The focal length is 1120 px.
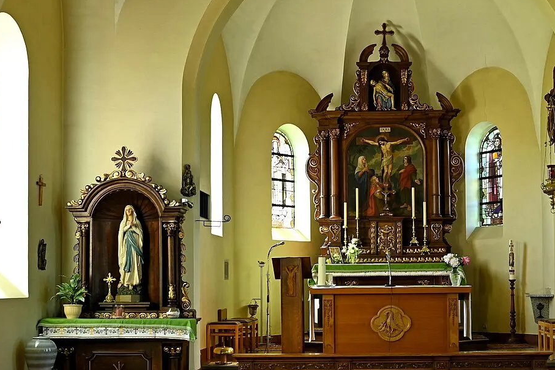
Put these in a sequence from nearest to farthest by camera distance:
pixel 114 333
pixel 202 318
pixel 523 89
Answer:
pixel 114 333
pixel 202 318
pixel 523 89

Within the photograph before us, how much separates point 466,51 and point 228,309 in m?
6.07

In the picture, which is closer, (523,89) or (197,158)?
(197,158)

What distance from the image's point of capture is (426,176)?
19.4 metres

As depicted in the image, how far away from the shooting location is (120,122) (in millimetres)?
13361

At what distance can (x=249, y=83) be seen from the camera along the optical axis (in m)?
19.5

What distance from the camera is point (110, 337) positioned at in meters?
12.4

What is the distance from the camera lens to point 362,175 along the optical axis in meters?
19.7

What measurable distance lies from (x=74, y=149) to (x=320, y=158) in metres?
7.16

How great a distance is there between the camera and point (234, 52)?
1844cm

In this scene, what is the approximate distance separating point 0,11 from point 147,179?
3.29m

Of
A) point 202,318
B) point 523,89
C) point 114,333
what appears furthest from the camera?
point 523,89

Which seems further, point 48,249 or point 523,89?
point 523,89

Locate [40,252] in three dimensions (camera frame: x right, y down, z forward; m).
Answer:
(-2.54, 0.71, 12.42)

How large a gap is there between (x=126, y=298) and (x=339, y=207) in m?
7.41

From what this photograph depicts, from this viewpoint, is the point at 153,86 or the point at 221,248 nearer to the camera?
the point at 153,86

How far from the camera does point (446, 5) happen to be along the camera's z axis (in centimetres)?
1871

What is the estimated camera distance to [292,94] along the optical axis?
66.5ft

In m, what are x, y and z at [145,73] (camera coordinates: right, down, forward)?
(-1.55, -1.33, 13.41)

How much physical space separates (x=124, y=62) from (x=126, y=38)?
285mm

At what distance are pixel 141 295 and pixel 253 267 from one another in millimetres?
6807

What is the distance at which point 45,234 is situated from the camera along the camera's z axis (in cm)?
1265

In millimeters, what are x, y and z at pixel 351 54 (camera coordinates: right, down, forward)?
(1325, -2334, 20017)
